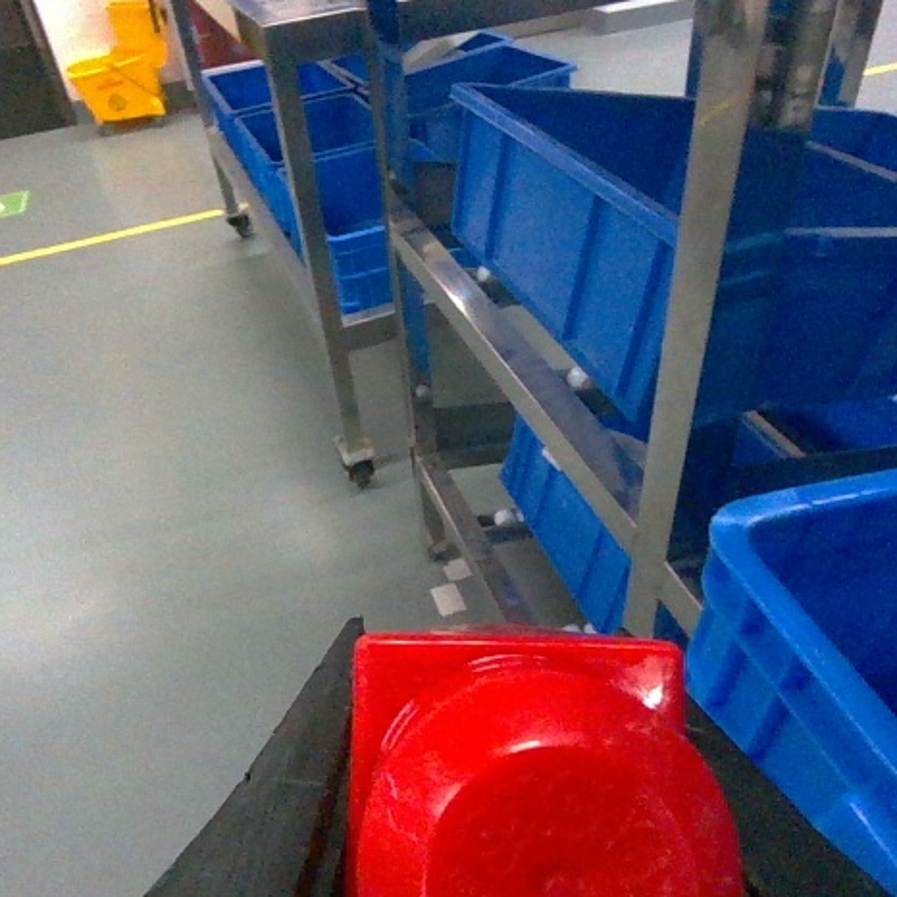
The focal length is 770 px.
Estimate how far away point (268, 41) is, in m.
1.085
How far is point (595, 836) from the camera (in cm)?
6.2
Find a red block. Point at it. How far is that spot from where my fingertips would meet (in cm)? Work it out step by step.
Where the fingertips would meet: at (482, 648), depth: about 10.1 cm
Red block: at (539, 801), depth: about 6.3 cm
Ahead = object depth - fingertip depth = 6.3 - 10.1 = -3.8 cm
Right of the fingertips: about 0.1 cm
Down from the fingertips: about 0.4 cm
Total distance = sqrt(ahead^2 + right^2 + down^2) = sqrt((-3.8)^2 + 0.1^2 + 0.4^2) = 3.8 cm
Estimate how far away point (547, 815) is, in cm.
6.4
